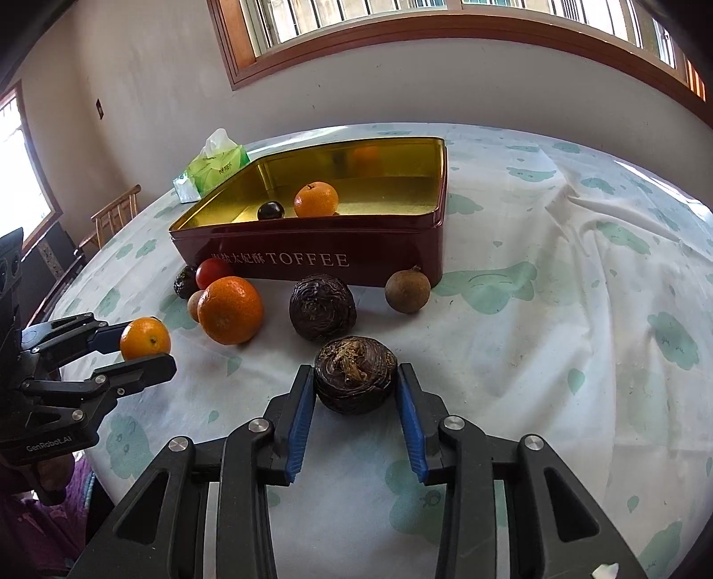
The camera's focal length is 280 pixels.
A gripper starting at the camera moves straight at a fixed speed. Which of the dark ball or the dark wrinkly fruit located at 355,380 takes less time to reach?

the dark wrinkly fruit

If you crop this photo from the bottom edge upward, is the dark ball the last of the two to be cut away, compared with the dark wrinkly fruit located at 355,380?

yes

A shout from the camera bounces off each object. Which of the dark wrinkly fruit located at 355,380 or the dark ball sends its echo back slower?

the dark ball

